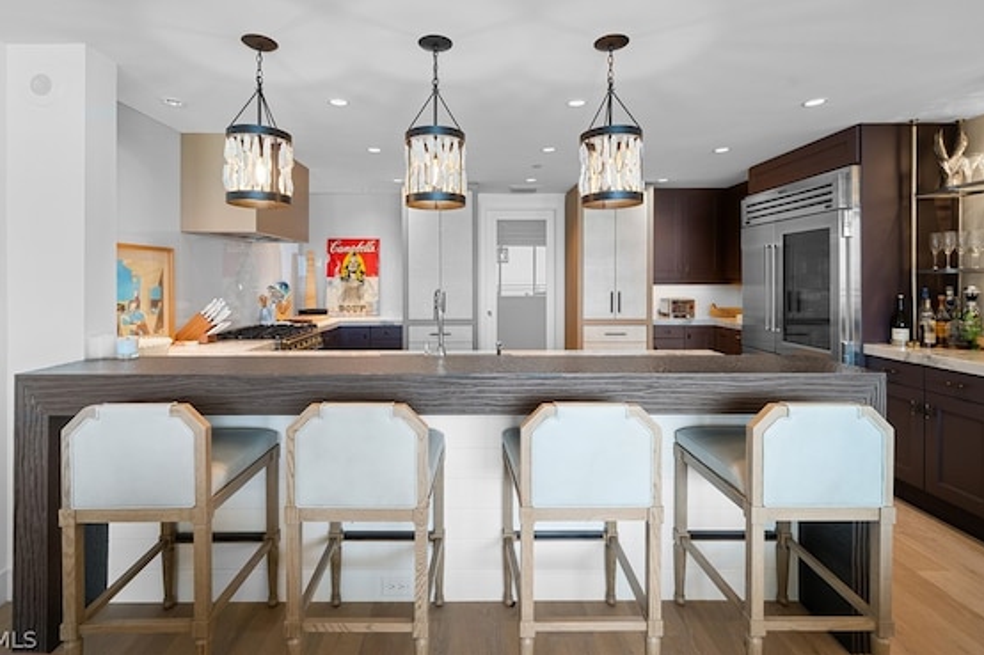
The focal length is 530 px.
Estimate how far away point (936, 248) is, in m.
3.28
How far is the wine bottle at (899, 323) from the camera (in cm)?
335.8
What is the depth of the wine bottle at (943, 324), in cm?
329.1
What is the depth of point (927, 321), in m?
3.29
